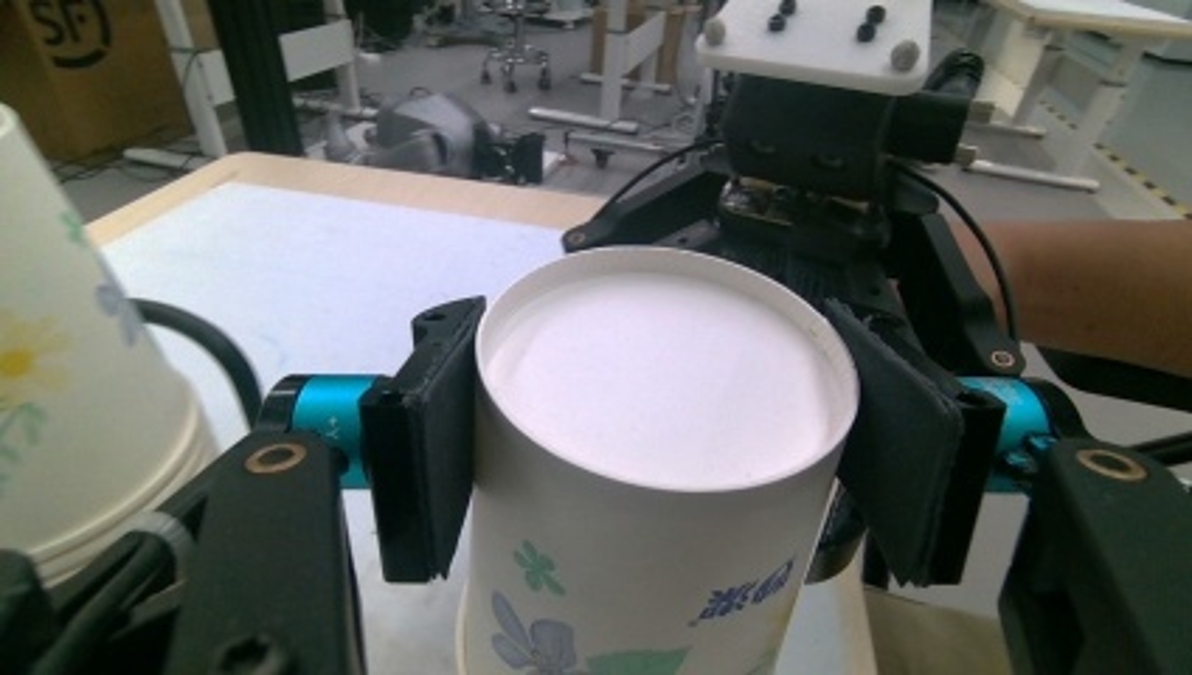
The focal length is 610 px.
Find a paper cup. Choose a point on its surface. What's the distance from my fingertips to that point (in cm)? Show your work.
Where the fingertips would meet: at (648, 377), depth ~ 11.4 cm
Paper cup: at (667, 406), depth ~ 7.7 cm
Forward = object depth - fingertip depth = 7.7 - 11.4 = -3.7 cm
Right of the fingertips ~ -0.1 cm
Down from the fingertips ~ 0.1 cm
Straight-line distance = sqrt(forward**2 + right**2 + down**2) = sqrt((-3.7)**2 + (-0.1)**2 + 0.1**2) = 3.7 cm
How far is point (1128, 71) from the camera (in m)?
2.330
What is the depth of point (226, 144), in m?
2.047
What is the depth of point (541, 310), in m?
0.091
